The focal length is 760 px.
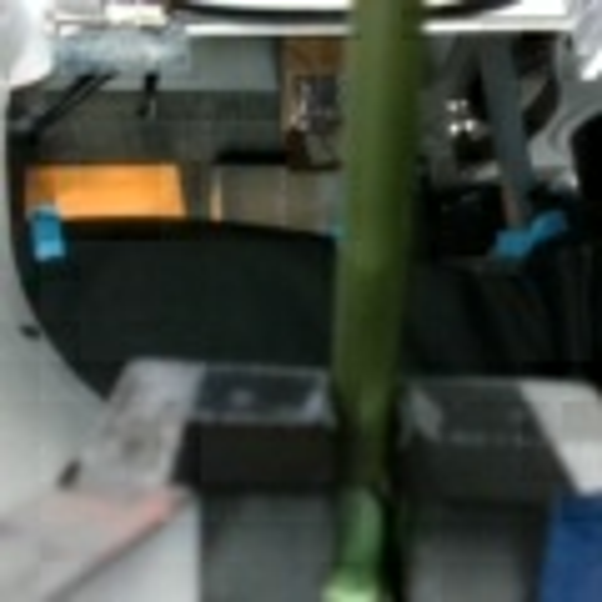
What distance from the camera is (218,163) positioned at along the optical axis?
2.194 metres

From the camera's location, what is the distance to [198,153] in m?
2.145

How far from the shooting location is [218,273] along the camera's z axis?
1026 millimetres

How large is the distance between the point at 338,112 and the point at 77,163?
0.963m

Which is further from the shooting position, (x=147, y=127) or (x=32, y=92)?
(x=147, y=127)

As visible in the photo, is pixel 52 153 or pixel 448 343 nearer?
pixel 448 343

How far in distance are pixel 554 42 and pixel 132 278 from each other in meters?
0.927

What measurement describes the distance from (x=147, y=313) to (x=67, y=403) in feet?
2.461

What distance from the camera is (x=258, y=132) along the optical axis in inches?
82.21

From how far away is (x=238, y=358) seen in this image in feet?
3.249

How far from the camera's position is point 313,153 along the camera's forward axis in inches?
63.52

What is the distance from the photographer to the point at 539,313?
1071 millimetres

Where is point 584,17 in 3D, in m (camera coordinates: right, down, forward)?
(0.156, -0.186, 0.467)

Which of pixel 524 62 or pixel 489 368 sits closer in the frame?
pixel 489 368

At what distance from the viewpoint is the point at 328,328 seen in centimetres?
101.5

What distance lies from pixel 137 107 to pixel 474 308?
4.072ft

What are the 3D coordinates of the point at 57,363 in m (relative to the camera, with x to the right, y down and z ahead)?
(-0.098, 0.014, 0.280)
